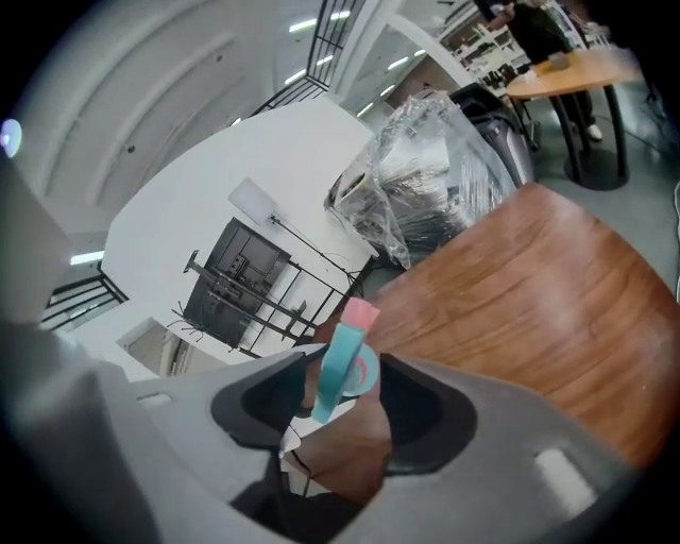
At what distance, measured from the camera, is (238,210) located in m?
1.38

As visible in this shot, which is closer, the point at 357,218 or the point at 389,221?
the point at 389,221

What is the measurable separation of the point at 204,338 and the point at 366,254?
7.499ft

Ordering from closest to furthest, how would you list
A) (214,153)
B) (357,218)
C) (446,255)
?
(446,255)
(357,218)
(214,153)

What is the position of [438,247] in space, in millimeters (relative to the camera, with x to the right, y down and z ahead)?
(380, -102, 573)

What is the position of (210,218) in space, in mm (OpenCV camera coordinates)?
(-1296, -543, 1294)

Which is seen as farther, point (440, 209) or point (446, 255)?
point (440, 209)

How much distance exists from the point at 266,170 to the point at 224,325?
5.329 ft

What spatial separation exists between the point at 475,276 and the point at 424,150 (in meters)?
0.38

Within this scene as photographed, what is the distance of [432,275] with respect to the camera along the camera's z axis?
391 mm

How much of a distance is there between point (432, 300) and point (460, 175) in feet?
1.38

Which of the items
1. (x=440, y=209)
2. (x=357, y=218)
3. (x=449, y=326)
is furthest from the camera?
(x=357, y=218)

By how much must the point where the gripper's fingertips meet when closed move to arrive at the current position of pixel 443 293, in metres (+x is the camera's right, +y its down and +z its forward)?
(0.244, -0.004, 0.230)

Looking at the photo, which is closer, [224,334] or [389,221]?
[389,221]

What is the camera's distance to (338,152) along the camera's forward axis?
1.65 meters

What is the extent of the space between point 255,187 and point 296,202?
443 mm

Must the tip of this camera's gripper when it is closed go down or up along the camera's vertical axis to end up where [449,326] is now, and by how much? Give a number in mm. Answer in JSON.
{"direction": "down", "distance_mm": 56}

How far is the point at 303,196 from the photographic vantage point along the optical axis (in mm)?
1570

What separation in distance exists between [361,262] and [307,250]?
25.72 inches

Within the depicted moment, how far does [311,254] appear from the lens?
1664 mm

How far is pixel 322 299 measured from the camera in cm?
177.1

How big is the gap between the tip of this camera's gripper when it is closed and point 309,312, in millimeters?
1717

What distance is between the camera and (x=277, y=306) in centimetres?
141.9

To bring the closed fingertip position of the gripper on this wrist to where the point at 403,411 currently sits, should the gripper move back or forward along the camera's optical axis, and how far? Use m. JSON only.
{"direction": "back", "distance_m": 0.044}

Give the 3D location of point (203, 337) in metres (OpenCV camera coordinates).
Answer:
(-1.726, 0.806, 1.566)

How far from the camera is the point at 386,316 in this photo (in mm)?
451

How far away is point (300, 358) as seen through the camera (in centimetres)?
8.5
